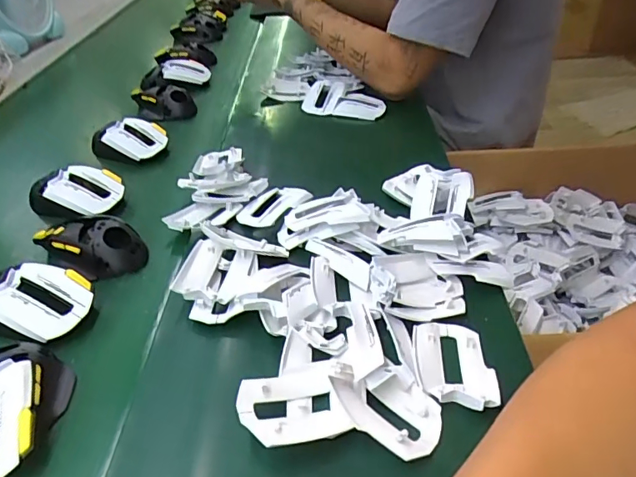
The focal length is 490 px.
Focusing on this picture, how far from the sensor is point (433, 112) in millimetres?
808

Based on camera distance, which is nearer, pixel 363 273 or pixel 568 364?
pixel 568 364

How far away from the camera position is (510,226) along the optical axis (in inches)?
28.25

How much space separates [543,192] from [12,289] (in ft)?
2.393

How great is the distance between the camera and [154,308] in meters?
0.445

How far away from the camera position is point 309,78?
824 mm

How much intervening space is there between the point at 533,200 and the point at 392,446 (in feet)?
1.736

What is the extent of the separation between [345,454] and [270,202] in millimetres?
299

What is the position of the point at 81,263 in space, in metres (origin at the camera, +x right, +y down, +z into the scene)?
(-0.226, 0.024, 0.471)

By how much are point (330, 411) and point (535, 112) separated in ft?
2.243

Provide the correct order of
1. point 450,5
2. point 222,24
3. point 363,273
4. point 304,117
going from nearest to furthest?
1. point 363,273
2. point 450,5
3. point 304,117
4. point 222,24

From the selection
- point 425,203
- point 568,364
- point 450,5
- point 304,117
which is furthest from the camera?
point 304,117

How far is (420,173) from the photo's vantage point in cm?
57.3

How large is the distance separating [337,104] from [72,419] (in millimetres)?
560

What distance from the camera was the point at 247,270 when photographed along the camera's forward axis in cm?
44.1

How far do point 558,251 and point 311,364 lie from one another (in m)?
0.474

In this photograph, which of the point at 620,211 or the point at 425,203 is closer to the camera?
the point at 425,203

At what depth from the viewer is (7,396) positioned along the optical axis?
32.7 cm

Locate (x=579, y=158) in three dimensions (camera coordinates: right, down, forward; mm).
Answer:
(392, -121, 741)

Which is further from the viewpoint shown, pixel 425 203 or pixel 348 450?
pixel 425 203

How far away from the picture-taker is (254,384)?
1.109 ft

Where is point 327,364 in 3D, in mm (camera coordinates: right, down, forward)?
(7, 93, 364)

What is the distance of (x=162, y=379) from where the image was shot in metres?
0.382
